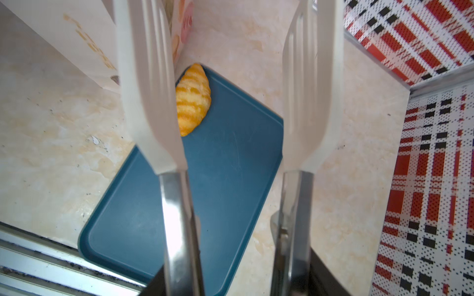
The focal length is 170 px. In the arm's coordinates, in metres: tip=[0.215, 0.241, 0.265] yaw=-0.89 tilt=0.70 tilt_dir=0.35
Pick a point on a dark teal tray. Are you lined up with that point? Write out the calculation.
Dark teal tray: at (232, 147)
Going straight down, the gripper lands at: (205, 195)
Error right in the image ~ 0.054 m
Error up in the image ~ 0.092 m
Image right, in the arm's axes = (cos(yaw), sin(yaw)) = (cos(-0.89), sin(-0.89)) = (0.629, -0.777)
Image up, in the arm's axes = (-sin(yaw), cos(yaw)) = (0.777, 0.629)
Move = error right * image right + error up * image up = 0.054 * (0.629, -0.777) + 0.092 * (0.777, 0.629) = (0.105, 0.016) m
New position = tip + move = (0.215, 0.241) + (0.105, 0.016) = (0.320, 0.257) m
Length of the move = sqrt(0.105**2 + 0.016**2) = 0.106 m
Lined up (within 0.02 m)? 0.106 >= 0.02, so no
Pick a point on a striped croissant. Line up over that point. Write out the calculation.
Striped croissant: at (193, 90)
Going straight down, the gripper lands at: (205, 195)
Error right in the image ~ -0.031 m
Error up in the image ~ 0.176 m
Image right, in the arm's axes = (cos(yaw), sin(yaw)) = (cos(-0.89), sin(-0.89)) = (0.629, -0.777)
Image up, in the arm's axes = (-sin(yaw), cos(yaw)) = (0.777, 0.629)
Move = error right * image right + error up * image up = -0.031 * (0.629, -0.777) + 0.176 * (0.777, 0.629) = (0.117, 0.135) m
New position = tip + move = (0.215, 0.241) + (0.117, 0.135) = (0.332, 0.376) m
Length of the move = sqrt(0.117**2 + 0.135**2) = 0.179 m
Lined up already (within 0.02 m)? 0.179 >= 0.02, so no
